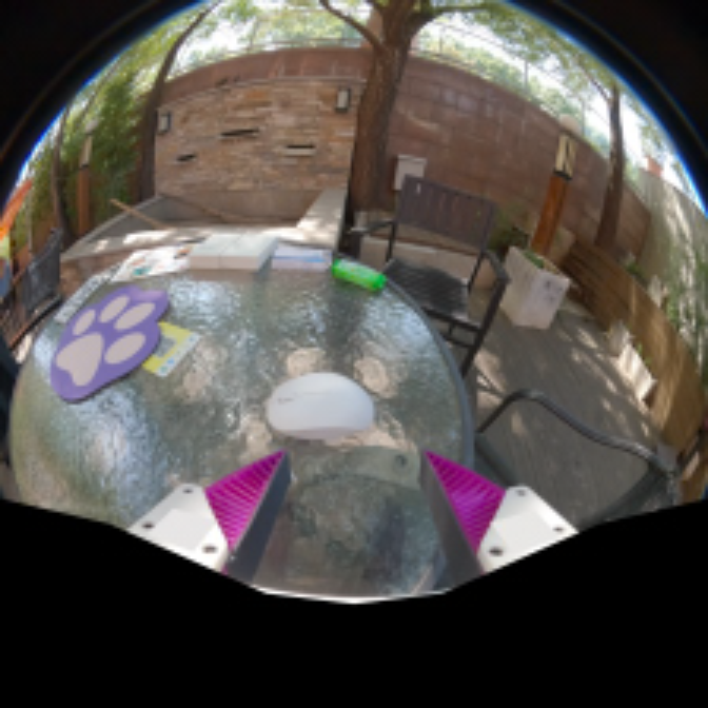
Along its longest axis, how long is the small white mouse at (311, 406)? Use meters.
roughly 0.095 m
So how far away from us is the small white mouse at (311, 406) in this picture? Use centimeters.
roughly 23.6 cm
